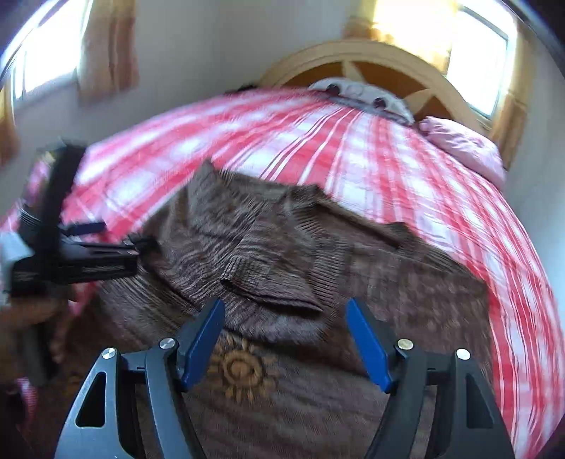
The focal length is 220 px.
Depth comparison of the folded sleeve at pixel [268, 282] and the golden sun emblem at pixel [240, 370]: the farther is the folded sleeve.
Taking the point at [432, 154] as the reference, the point at [198, 78] is farther away by 65.9 centimetres.
The depth of the point at [238, 247] is 22.0 centimetres.
Of the point at [361, 207] and the point at [437, 316], the one with the larger depth is the point at [361, 207].
Measured from the camera, the point at [413, 303] is 19.6 centimetres away.
The range from the camera to the point at [367, 193] is 34.7 centimetres.
The direct distance between the golden sun emblem at pixel [240, 370] and the folded sleeve at pixel [268, 282] works out to 8.5 centimetres.
